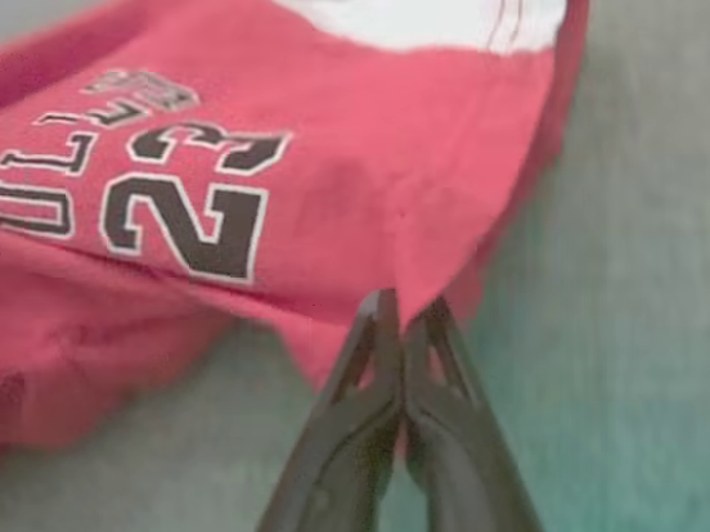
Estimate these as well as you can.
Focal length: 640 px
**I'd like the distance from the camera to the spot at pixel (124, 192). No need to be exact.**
138mm.

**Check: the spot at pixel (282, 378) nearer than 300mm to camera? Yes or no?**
Yes.

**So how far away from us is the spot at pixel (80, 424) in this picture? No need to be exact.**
143mm.

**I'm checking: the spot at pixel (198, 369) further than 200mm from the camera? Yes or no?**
No.

